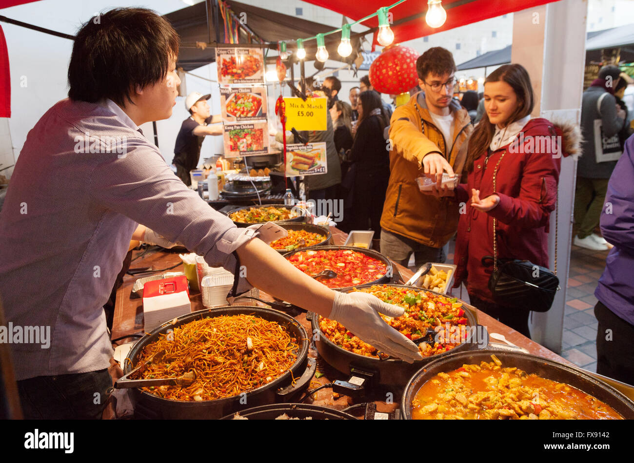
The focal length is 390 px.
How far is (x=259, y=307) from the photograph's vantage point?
6.38 feet

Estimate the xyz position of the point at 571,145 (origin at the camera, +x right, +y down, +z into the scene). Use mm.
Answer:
(1697, -574, 2621)

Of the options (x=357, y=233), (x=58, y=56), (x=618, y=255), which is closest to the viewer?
(x=618, y=255)

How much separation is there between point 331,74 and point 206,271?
40.2 feet

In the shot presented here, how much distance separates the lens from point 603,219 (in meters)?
2.12

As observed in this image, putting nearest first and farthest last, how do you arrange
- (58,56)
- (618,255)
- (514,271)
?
(618,255) < (514,271) < (58,56)

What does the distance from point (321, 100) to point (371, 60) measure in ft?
20.1

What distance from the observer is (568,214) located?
12.1ft

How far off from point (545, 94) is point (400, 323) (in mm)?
3037

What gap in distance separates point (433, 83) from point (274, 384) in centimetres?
266

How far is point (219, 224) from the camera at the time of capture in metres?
1.21

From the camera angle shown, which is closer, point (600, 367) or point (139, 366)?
point (139, 366)

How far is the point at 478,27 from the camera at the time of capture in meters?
15.2

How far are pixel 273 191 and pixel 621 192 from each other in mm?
4416

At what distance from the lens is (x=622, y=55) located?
7418mm

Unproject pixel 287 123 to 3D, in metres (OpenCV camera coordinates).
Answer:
(-0.32, -1.18, 4.27)

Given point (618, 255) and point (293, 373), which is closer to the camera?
point (293, 373)

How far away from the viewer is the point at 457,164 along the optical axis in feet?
10.8

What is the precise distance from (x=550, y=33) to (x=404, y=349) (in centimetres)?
356

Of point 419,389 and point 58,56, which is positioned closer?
point 419,389

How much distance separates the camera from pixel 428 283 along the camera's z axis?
2312mm

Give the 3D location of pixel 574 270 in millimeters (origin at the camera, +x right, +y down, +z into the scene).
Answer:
(3836, 577, 5848)
